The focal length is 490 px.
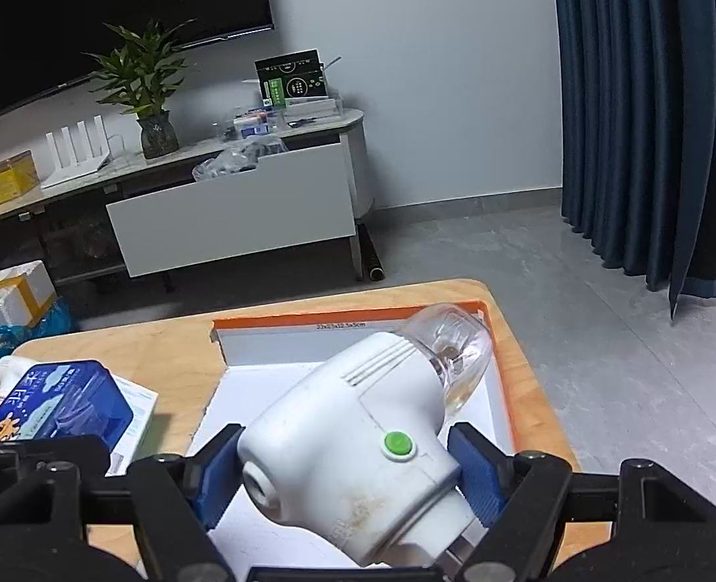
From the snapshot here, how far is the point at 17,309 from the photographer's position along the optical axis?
1078 mm

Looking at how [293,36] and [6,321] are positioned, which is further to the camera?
[293,36]

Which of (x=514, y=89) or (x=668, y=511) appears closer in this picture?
(x=668, y=511)

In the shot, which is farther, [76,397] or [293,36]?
[293,36]

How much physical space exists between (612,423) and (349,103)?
1.21 meters

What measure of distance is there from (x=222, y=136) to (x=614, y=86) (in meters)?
1.08

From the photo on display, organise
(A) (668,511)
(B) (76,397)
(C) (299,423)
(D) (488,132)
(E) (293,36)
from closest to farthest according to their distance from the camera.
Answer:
(A) (668,511) → (C) (299,423) → (B) (76,397) → (E) (293,36) → (D) (488,132)

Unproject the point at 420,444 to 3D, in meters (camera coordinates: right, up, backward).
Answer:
(0.015, -0.036, -0.112)

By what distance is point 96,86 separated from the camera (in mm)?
1350

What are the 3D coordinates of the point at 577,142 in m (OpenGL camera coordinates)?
(0.675, 0.465, -1.369)

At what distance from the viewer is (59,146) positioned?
139.6 cm

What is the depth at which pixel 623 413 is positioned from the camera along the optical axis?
80.9 cm

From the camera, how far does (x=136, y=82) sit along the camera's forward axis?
47.59 inches

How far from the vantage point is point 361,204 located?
1.30m

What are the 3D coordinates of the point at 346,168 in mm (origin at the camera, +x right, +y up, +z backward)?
(-27, 289, -1142)

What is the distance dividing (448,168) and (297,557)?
1549 millimetres

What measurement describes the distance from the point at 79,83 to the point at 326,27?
814 mm

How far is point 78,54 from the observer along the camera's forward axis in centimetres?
125.4

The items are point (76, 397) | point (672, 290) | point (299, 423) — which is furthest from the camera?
point (672, 290)

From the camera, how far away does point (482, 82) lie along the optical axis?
1.49 metres

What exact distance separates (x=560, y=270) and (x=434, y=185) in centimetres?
56.6

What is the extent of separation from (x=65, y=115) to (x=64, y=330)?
737 mm

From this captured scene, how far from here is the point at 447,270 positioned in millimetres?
1399
